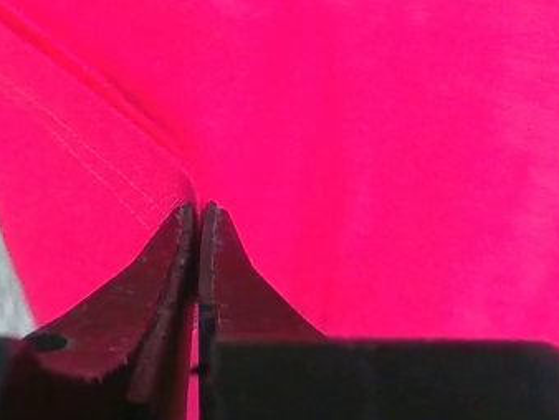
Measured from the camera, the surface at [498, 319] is 8.7 inches away.
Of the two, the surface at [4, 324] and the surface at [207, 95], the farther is the surface at [4, 324].
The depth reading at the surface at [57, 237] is 7.6 inches.
